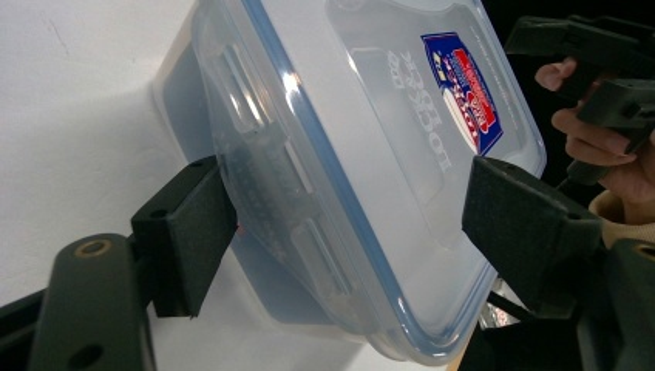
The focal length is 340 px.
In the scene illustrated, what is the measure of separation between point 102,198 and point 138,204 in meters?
0.010

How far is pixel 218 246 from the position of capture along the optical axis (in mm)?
89

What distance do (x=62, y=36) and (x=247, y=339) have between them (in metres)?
0.121

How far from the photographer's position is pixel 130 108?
0.387 feet

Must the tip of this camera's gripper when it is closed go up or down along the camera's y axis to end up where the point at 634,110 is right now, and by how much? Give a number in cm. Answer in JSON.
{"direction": "up", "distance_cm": 3.3}

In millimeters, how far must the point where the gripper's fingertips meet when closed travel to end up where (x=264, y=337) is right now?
71

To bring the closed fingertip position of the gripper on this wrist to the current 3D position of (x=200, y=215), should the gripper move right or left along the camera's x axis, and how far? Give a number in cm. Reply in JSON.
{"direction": "left", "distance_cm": 3.5}

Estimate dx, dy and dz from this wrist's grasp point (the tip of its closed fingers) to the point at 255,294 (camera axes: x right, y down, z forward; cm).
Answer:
(-3.2, 4.6, 2.0)

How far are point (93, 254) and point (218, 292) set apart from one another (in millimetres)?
59

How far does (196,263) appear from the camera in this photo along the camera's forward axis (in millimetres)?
77

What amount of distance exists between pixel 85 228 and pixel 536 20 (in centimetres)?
28.7

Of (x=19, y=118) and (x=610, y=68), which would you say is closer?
(x=19, y=118)

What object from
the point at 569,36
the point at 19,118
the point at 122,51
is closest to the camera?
the point at 19,118

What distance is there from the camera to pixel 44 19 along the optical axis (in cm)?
10.7

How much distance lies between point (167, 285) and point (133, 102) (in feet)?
0.256

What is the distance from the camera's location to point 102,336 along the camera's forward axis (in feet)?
0.158

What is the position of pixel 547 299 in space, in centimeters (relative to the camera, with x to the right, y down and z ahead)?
(4.9, 2.5, 7.4)

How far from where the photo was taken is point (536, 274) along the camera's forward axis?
7.4 cm

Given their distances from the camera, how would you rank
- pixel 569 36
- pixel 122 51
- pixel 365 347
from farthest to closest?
pixel 569 36 > pixel 365 347 > pixel 122 51

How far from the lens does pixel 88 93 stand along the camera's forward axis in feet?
0.361

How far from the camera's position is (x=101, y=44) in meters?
0.117

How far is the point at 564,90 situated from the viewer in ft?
0.817

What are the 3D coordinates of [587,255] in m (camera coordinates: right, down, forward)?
(0.054, 0.014, 0.069)

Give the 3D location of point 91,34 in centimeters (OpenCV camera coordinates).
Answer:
(-8.2, -5.3, 11.6)

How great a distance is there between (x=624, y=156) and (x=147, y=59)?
30.1cm

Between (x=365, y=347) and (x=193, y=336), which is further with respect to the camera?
(x=365, y=347)
